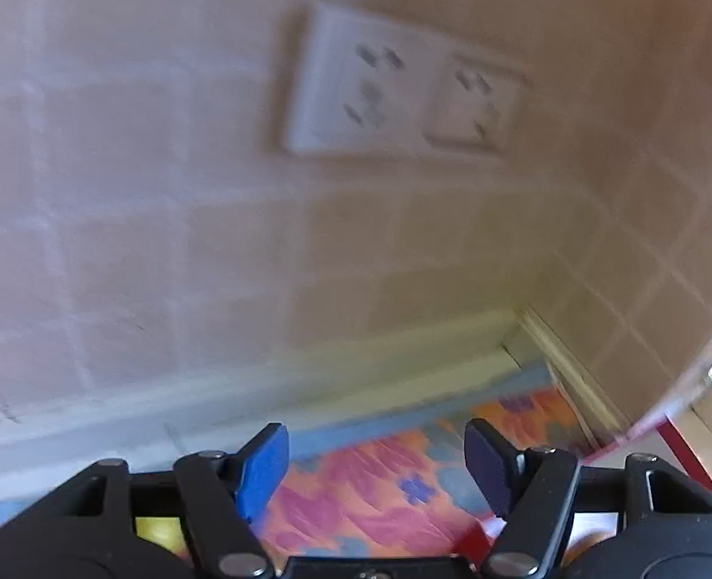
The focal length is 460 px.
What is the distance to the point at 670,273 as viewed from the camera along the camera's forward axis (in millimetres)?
353

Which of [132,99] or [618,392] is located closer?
[132,99]

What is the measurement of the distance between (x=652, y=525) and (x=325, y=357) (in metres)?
0.35

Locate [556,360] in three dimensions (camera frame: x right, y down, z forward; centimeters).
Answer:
(22.1, 7.6, 47.3)

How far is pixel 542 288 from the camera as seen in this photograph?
0.49m

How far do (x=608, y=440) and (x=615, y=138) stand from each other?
0.993ft

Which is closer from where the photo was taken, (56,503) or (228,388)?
(56,503)

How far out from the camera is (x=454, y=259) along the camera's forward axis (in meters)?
0.40

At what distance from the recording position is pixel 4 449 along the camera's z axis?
10.39 inches

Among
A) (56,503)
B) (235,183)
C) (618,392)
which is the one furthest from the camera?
(618,392)

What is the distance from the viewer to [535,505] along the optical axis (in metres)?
0.07

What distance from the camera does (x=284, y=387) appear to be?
383 mm

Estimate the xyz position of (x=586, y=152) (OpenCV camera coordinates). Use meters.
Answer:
(0.215, -0.132, 0.386)

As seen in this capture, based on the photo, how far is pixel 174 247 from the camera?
0.866 ft

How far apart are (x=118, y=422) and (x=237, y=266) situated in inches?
6.12

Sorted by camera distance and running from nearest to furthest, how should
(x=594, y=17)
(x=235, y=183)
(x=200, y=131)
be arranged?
(x=200, y=131)
(x=235, y=183)
(x=594, y=17)

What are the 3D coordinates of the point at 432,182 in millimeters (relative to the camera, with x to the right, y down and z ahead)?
(55, -78, 328)

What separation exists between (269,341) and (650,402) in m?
0.36

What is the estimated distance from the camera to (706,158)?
30.3cm

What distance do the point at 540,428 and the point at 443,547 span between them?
168 millimetres

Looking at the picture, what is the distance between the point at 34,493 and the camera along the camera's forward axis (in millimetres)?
274

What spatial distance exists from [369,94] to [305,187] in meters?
0.07

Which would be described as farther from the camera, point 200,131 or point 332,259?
point 332,259
